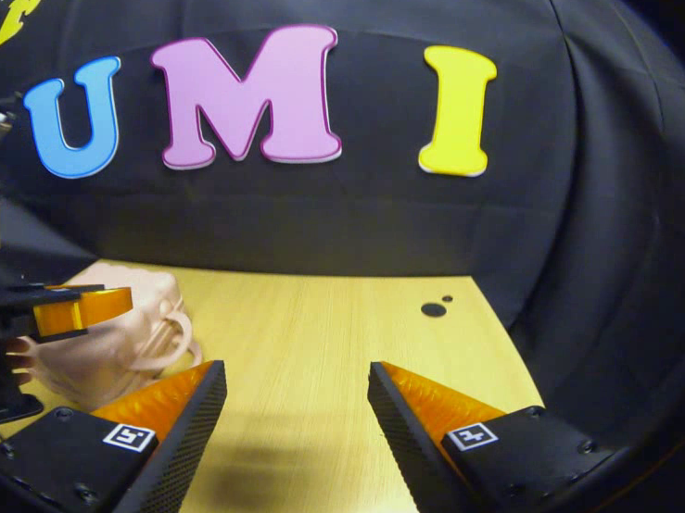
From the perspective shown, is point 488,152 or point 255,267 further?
point 255,267

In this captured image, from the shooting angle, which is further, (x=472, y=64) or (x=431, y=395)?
(x=472, y=64)

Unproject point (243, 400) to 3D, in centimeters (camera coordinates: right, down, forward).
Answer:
(-14.0, 25.4, 38.6)

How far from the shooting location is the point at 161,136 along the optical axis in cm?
46.7

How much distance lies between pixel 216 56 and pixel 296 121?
0.216 metres

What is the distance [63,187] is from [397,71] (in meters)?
0.847

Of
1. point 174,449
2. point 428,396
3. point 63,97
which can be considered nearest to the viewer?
point 174,449

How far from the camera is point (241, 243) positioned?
25.69 inches

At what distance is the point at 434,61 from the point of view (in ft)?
1.389

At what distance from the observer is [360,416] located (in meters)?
0.374

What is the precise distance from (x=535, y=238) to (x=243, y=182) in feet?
2.359

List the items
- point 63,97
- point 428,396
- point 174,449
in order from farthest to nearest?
point 63,97, point 428,396, point 174,449

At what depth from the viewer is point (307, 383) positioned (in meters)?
0.429

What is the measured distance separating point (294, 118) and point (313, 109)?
0.040 m

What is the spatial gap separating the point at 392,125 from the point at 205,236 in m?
0.493

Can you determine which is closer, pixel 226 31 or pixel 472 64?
pixel 226 31

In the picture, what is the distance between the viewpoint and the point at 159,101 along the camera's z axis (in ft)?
1.380

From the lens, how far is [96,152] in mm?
444

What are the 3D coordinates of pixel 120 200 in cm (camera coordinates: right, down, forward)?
(-52.2, -14.8, 55.1)

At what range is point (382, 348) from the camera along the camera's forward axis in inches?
20.08

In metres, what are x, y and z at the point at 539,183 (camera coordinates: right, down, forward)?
(0.478, -0.180, 0.573)

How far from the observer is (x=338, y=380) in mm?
441

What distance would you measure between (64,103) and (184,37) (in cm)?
33.8
